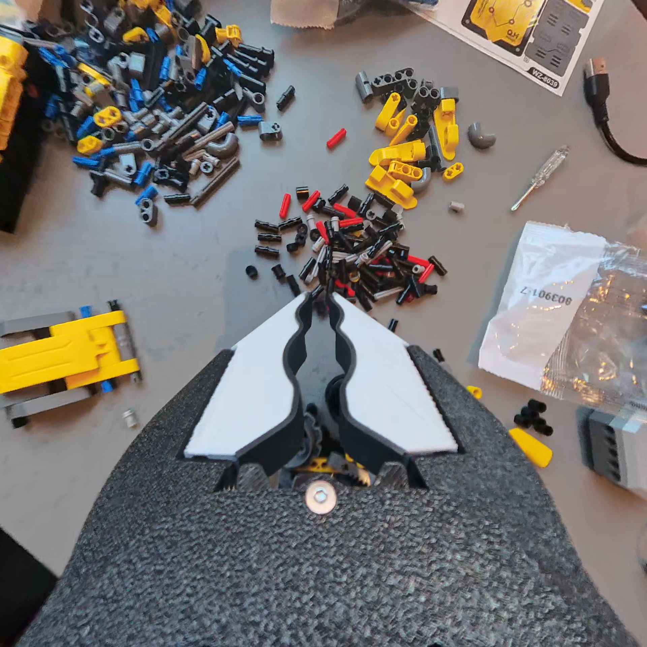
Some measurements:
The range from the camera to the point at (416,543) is 4.6 cm.
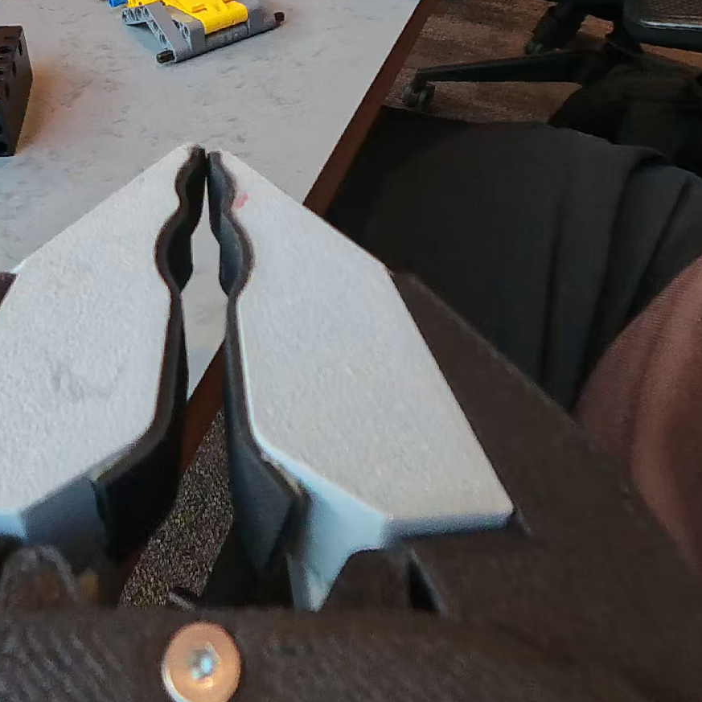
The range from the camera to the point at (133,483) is 7.1 cm.
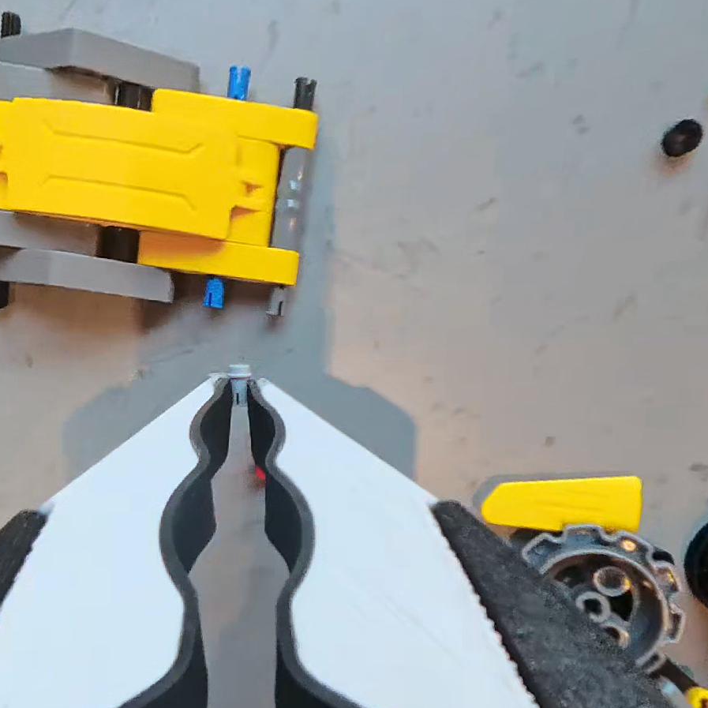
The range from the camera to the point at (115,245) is 15.3 cm.
